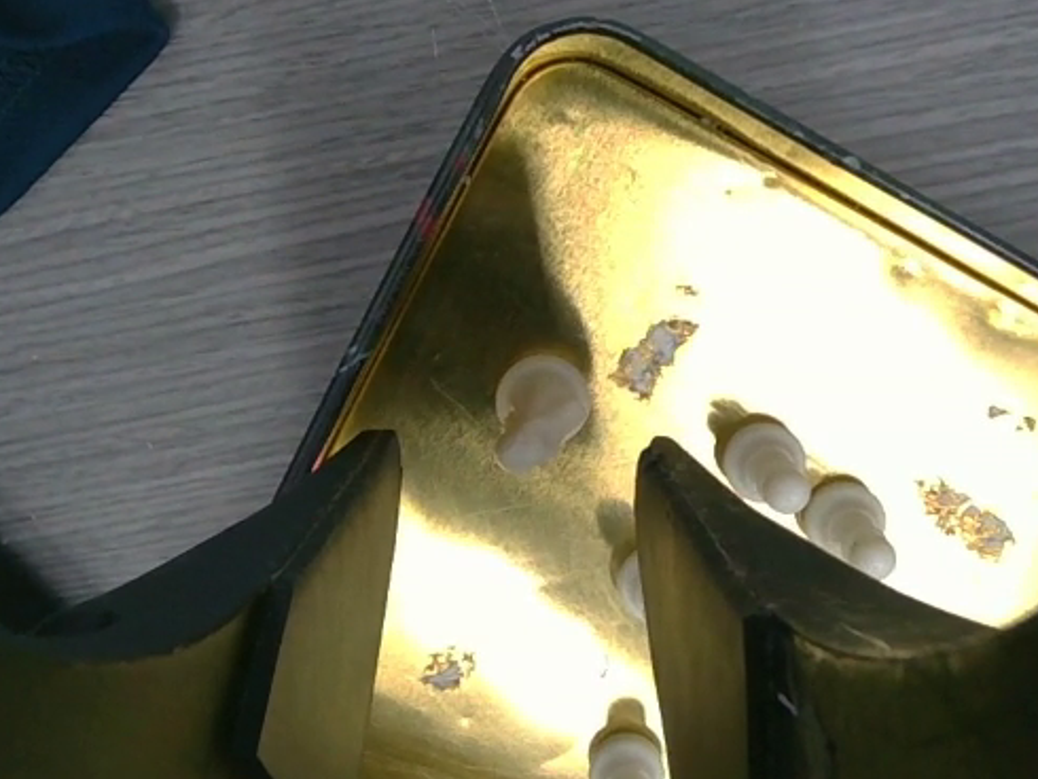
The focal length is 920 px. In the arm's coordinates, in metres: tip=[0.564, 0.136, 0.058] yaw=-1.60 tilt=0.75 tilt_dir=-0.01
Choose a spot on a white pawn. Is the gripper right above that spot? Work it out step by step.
White pawn: pixel (543, 392)
Spot straight below the gripper: (514, 426)
Gap right in the image ≈ 0.006 m
Gap up in the image ≈ 0.006 m
Image right, in the arm's axes = (cos(yaw), sin(yaw)) = (cos(-1.60), sin(-1.60)) = (-0.029, -1.000)
Image up, in the arm's axes = (-sin(yaw), cos(yaw)) = (1.000, -0.029)
Move = gap right × image right + gap up × image up = 0.006 × (-0.029, -1.000) + 0.006 × (1.000, -0.029) = (0.006, -0.006) m
New position = tip + move = (0.564, 0.136) + (0.006, -0.006) = (0.570, 0.130) m
Distance to move = √(0.006² + (-0.006)²) = 0.008 m
Lined up (within 0.02 m)? 0.008 < 0.02, so yes
